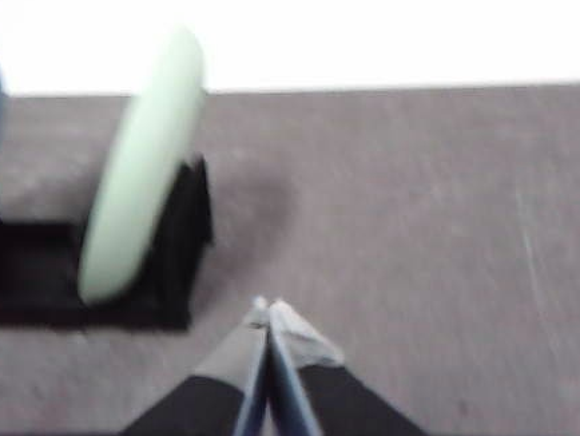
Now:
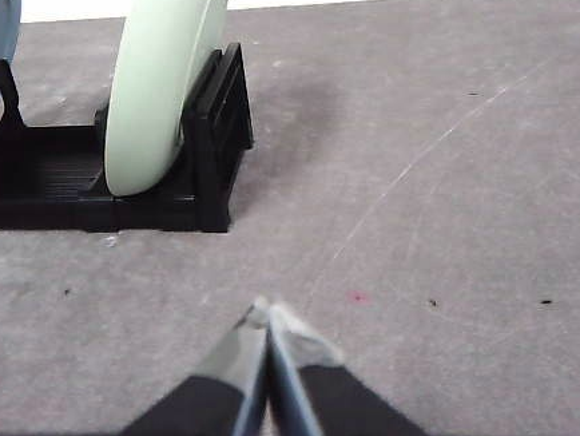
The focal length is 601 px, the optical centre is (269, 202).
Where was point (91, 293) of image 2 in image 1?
[60, 393]
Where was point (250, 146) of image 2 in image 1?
[211, 245]
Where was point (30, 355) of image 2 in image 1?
out of view
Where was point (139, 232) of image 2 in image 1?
[105, 331]
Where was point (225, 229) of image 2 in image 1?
[185, 328]
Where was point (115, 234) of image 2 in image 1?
[83, 334]
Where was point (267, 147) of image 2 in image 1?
[226, 243]
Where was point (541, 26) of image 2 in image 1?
[475, 126]
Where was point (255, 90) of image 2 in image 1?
[217, 183]
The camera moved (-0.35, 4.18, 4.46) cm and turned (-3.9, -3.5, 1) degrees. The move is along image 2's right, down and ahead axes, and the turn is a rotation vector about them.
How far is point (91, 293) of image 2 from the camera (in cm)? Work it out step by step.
Same point in image 1: (60, 393)
Lens distortion: small
Without the rotation = (60, 393) rotated by (3.9, 3.5, -1) degrees = (107, 349)
Shift in y = 349 − 293 = 56 px
Pixels from centre = 349 − 202 = 147 px
Depth = (focal length × move down − pixels from centre × move ahead) ÷ shift = (601 × 4.18 − 147 × 4.46) ÷ 56 = (2512.18 − 655.62) ÷ 56 = 1856.56 ÷ 56 = 33.2 cm
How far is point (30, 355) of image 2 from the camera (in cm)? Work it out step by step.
Same point in image 1: out of view, so can't triangulate
Estimated depth ≈ 29.6 cm
